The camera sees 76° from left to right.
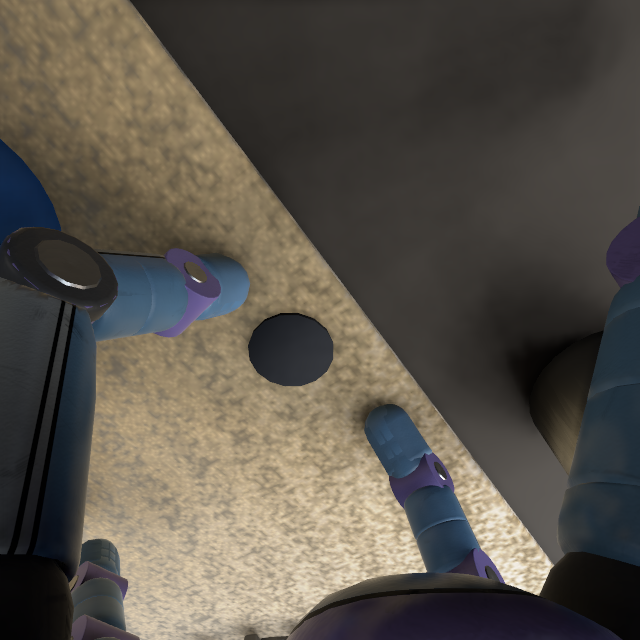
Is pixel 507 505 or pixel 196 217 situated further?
pixel 507 505

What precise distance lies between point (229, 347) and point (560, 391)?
0.467ft

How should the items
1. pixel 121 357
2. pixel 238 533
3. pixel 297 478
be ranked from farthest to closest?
pixel 238 533
pixel 297 478
pixel 121 357

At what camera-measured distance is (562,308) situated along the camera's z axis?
0.17m

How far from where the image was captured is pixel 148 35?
11.9 centimetres

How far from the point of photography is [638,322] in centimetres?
6.4

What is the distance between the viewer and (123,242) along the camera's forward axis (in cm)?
14.9

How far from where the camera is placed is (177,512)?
0.22 m

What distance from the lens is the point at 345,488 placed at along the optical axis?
215 millimetres

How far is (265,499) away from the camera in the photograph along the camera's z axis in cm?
21.8

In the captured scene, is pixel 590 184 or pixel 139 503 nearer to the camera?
pixel 590 184

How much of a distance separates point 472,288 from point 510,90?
7.1 centimetres

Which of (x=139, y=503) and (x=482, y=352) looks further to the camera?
(x=139, y=503)

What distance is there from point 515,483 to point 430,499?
3.75 inches

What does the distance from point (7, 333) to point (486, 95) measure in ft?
0.48

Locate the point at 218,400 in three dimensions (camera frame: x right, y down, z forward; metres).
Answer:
(-0.046, 0.037, 0.185)

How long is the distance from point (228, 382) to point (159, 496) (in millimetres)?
87

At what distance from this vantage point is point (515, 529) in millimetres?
233

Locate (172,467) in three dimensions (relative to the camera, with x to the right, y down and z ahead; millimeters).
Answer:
(-74, 74, 206)

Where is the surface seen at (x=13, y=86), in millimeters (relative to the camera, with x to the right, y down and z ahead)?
(-94, -71, 125)

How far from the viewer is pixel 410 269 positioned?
164mm

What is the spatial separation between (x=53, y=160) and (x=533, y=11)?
0.520 ft

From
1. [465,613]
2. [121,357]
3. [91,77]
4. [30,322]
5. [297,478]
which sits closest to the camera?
[465,613]
